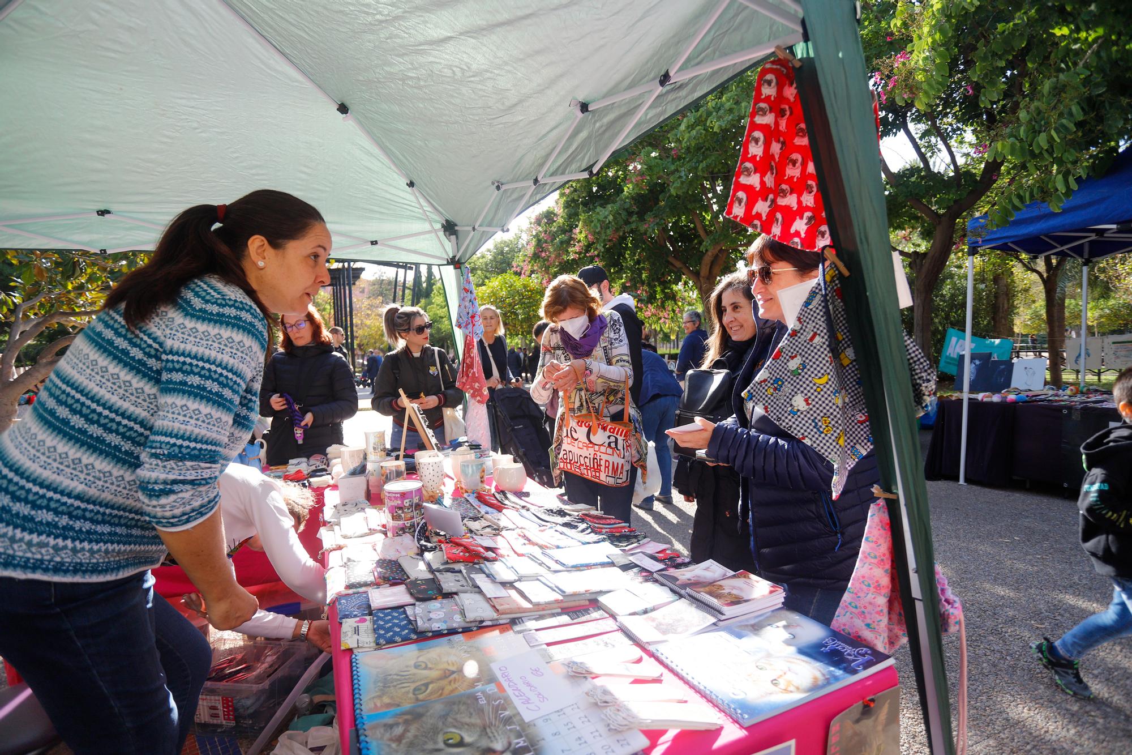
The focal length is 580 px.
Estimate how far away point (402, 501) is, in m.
2.012
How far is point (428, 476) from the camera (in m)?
2.379
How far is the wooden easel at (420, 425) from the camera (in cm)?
275.2
